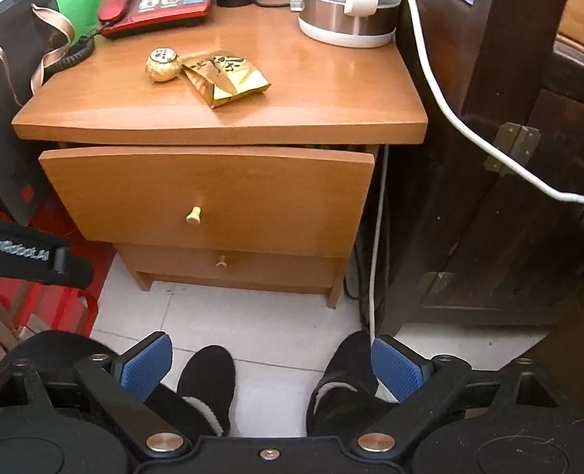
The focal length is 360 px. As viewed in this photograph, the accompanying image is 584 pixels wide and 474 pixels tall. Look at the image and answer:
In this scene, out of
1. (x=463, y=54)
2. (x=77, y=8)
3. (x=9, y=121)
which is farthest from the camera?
(x=77, y=8)

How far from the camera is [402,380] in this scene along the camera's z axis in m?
0.099

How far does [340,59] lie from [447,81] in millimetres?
143

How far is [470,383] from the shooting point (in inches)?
3.08

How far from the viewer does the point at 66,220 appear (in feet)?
1.784

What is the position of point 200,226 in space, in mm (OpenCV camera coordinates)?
(-109, -13, 420)

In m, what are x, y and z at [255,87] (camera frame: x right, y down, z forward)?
(-0.032, -0.137, 0.308)

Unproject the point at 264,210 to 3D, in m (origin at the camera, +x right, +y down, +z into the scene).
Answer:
(-0.030, -0.029, 0.391)

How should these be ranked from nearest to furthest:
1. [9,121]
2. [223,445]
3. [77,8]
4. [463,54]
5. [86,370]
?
[223,445], [86,370], [463,54], [9,121], [77,8]

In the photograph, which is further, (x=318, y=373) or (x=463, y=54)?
(x=318, y=373)

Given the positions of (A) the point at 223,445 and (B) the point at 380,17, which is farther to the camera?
(B) the point at 380,17

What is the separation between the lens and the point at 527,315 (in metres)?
0.576

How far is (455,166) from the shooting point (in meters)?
0.326

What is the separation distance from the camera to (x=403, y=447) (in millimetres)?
54

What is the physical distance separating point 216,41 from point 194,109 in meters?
0.170

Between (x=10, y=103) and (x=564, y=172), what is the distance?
0.676 meters

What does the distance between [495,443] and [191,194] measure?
1.193 ft

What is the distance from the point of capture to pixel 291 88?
340mm

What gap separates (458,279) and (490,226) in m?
0.124

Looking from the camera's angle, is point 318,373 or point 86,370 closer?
point 86,370

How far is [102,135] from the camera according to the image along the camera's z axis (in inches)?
12.66

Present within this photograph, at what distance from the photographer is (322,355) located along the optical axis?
25.66 inches

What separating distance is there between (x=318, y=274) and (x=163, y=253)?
25.6 centimetres
